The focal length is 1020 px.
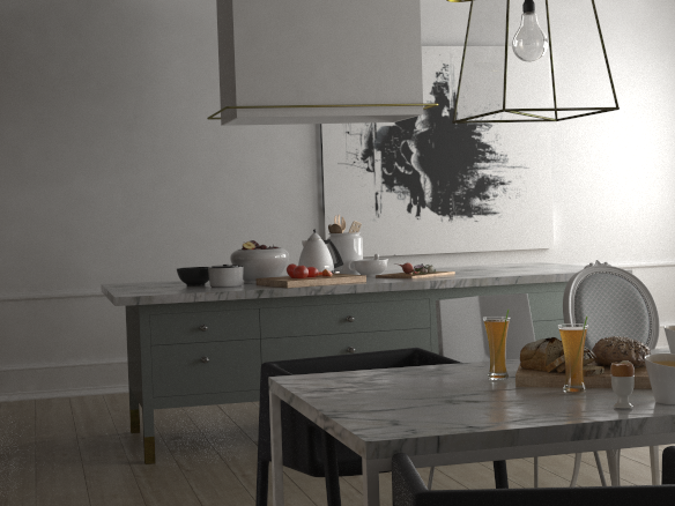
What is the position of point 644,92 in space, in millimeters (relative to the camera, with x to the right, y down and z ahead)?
(2044, -1071, 7029)

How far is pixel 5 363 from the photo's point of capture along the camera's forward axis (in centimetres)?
588

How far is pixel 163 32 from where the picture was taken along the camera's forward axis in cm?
609

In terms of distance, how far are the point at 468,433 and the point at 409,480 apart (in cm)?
38

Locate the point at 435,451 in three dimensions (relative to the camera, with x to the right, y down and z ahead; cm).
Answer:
(20, 40, 211)

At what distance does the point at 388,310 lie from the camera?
15.0 ft

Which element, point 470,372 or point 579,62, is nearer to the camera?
point 470,372

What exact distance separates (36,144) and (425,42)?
99.3 inches

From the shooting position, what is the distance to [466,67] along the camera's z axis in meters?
2.71

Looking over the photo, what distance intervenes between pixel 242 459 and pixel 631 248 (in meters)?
3.70

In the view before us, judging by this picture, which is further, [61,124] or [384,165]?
[384,165]

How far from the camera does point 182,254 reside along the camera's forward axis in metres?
6.17

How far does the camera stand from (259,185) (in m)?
6.29

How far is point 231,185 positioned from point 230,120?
1482mm

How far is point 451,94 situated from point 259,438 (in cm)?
390

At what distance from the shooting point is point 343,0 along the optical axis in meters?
4.76

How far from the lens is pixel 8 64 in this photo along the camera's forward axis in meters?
5.84

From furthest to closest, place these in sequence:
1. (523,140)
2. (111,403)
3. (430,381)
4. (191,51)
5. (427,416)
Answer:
(523,140)
(191,51)
(111,403)
(430,381)
(427,416)

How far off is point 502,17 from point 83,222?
156 inches

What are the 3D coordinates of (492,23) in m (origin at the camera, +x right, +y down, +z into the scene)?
(0.38, -0.57, 2.57)

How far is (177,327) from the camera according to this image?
4310 millimetres

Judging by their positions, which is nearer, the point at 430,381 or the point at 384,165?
the point at 430,381

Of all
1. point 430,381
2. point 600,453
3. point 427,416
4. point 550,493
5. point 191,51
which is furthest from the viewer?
point 191,51
